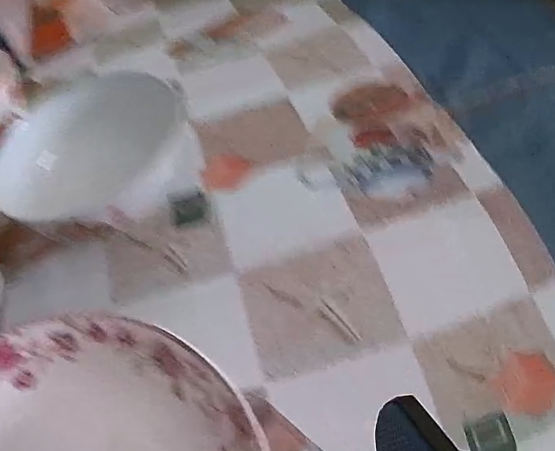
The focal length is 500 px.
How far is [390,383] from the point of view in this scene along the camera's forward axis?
0.651 feet

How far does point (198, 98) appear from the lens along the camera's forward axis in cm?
33.7

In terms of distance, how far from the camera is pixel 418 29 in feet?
1.16

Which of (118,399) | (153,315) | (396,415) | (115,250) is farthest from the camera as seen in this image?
(115,250)

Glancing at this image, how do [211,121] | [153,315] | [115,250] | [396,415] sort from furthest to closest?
[211,121], [115,250], [153,315], [396,415]

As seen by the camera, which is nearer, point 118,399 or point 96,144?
point 118,399

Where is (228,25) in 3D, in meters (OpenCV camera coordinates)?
(-0.035, -0.170, 0.396)

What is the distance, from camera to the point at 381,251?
23.9 centimetres

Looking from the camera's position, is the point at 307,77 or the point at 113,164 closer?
the point at 113,164

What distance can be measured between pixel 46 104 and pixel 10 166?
4.8cm

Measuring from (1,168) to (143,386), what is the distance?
15.1cm

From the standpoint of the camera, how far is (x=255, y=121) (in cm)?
31.2

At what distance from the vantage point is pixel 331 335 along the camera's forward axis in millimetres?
216

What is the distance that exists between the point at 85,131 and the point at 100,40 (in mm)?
188

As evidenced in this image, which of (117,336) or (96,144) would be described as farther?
(96,144)

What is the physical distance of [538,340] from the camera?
0.651 ft

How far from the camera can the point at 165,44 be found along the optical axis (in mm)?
394

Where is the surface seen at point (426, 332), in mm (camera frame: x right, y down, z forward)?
(67, 46, 210)

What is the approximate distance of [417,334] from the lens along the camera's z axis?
21.0cm

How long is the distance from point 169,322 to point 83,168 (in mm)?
111

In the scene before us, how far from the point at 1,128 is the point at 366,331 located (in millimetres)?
276

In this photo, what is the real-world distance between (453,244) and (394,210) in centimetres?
3.6

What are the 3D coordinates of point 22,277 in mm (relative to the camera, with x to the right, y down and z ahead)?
(-148, 30, 261)
